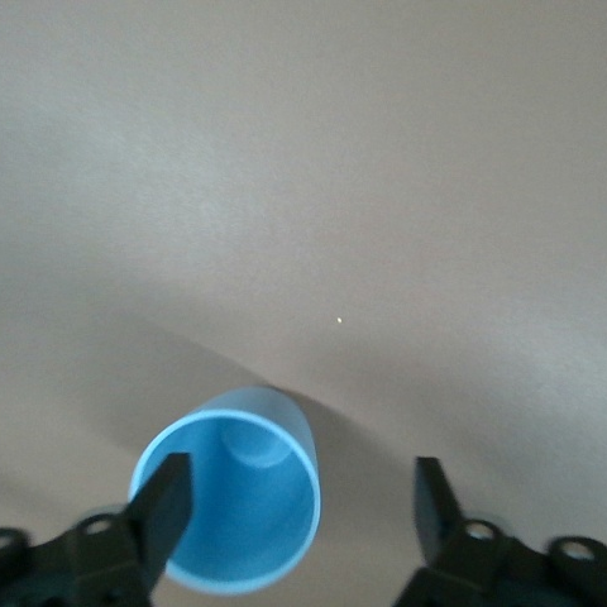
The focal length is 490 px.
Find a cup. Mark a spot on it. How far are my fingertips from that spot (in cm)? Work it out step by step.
Where the fingertips would meet: at (303, 494), depth ~ 16.4 cm
Cup: at (247, 439), depth ~ 30.7 cm
Ahead = object depth - fingertip depth = 30.7 - 16.4 = 14.3 cm
Right of the fingertips ~ -4.4 cm
Down from the fingertips ~ 2.0 cm
Distance = sqrt(ahead**2 + right**2 + down**2) = sqrt(14.3**2 + (-4.4)**2 + 2.0**2) = 15.1 cm
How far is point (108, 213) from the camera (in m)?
0.30
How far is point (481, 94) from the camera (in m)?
0.30
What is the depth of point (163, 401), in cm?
30.5
